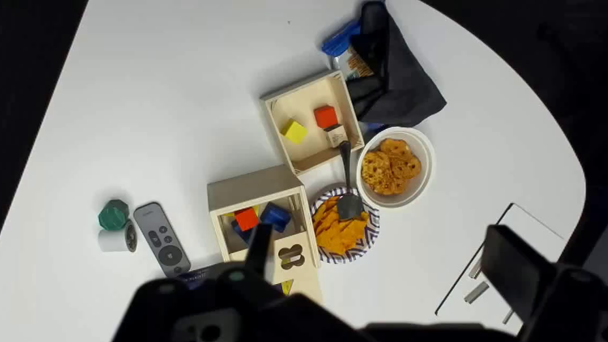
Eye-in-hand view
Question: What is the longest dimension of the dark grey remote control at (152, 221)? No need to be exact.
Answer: Somewhere around 14 centimetres.

